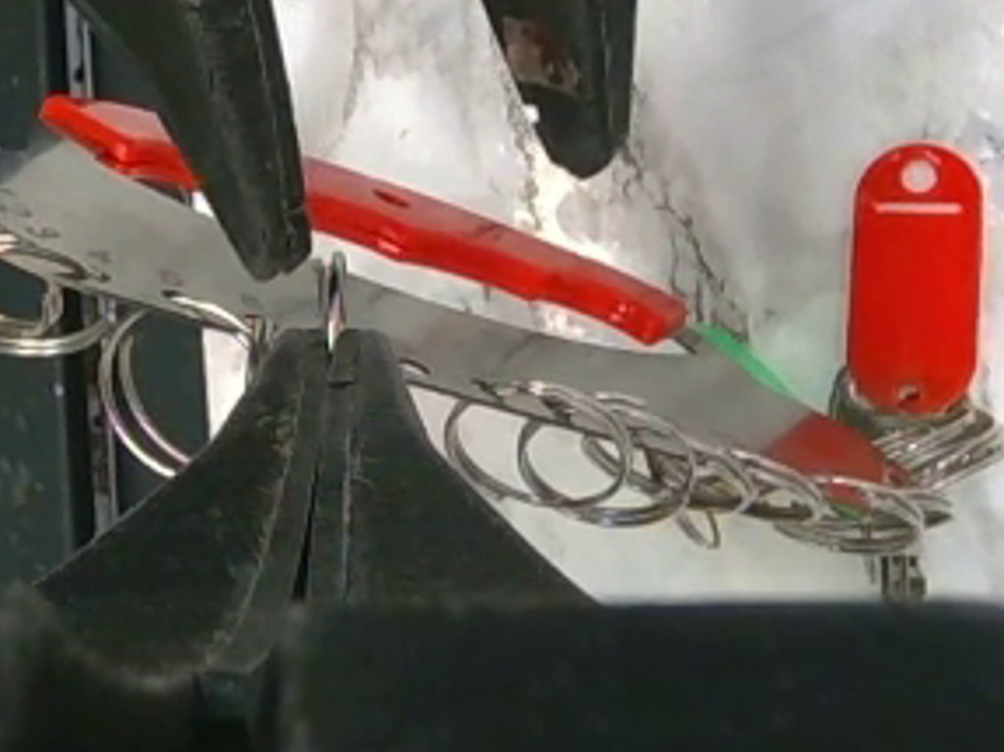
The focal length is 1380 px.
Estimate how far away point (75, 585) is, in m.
0.081
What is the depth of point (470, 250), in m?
0.221
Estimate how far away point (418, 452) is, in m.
0.105
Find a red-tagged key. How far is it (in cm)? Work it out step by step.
Position in the image: (921, 229)
Edges: (909, 410), (922, 145)
Size in pixels = sqrt((922 - 909)^2 + (410 - 145)^2) = 265 px
Physical size: about 4.8 cm
Depth = focal length * physical size / size in pixels = 1380 * 4.8 / 265 = 25.0 cm
